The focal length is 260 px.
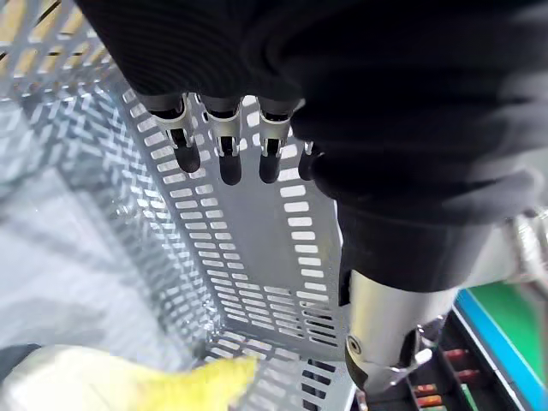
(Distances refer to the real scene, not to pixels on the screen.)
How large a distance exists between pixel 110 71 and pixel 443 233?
292 mm

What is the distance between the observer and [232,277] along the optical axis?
1.048 ft

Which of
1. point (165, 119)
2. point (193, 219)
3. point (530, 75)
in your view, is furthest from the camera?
point (193, 219)

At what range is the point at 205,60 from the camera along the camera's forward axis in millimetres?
68

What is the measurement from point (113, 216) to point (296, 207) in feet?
0.632

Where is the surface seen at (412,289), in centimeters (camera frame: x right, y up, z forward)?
(4.0, -2.3, 7.9)

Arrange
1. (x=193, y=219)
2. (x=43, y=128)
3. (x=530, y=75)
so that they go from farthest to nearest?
(x=193, y=219)
(x=43, y=128)
(x=530, y=75)

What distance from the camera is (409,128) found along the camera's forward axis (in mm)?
49

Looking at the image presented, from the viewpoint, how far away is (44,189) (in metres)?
0.222

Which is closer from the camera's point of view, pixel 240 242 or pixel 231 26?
pixel 231 26

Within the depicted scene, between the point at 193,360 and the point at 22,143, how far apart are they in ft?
0.967

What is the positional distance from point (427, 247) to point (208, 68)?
7.6 cm

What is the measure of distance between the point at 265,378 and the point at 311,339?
67 millimetres

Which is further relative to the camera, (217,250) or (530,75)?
(217,250)

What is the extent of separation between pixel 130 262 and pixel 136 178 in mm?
92

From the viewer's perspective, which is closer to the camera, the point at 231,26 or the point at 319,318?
the point at 231,26

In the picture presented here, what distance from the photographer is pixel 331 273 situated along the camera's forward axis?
235mm

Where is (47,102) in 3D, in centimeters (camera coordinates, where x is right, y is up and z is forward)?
(-20.0, 9.7, 22.1)

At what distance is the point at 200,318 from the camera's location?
0.348 metres

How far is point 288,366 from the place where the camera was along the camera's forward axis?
29.9cm

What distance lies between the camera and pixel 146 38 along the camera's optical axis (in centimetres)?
6.4

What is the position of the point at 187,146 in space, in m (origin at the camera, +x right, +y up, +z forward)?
(-0.056, 0.040, 0.154)

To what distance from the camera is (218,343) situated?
0.353 meters
